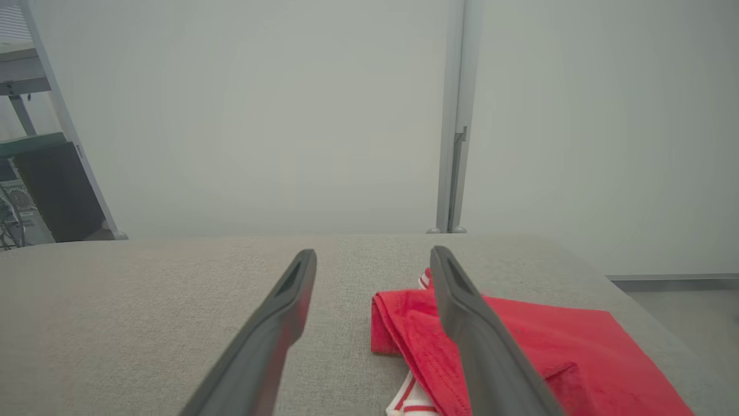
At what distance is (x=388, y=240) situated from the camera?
455 mm

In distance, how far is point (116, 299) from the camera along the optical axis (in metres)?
0.325

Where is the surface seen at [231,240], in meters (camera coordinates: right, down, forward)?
(-0.232, 0.016, 0.476)

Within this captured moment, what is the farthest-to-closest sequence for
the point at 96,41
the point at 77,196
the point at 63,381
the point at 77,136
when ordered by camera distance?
the point at 77,196, the point at 77,136, the point at 96,41, the point at 63,381

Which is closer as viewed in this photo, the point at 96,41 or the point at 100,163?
the point at 96,41

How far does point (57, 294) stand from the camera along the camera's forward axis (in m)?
0.339

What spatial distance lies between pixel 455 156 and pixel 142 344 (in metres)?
0.688

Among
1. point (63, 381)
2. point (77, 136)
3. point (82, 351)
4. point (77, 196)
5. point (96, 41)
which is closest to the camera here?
point (63, 381)

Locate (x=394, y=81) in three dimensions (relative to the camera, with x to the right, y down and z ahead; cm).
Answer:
(5.7, -34.3, 65.0)

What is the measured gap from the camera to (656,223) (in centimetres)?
75.2

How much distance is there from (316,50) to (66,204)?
1.452 meters

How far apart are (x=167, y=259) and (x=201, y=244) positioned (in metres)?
0.057

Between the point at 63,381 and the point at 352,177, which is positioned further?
the point at 352,177

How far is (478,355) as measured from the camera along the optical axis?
0.068 metres

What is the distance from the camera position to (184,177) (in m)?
0.771

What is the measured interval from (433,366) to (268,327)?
161mm

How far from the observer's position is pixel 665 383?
0.195m

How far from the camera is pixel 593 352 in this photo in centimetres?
21.0

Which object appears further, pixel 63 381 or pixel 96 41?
pixel 96 41

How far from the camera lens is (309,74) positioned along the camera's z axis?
652mm

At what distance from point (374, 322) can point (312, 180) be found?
0.571 meters

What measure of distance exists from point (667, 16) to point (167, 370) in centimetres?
103.8

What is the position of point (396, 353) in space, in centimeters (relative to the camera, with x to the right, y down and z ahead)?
(2.3, 10.5, 24.2)
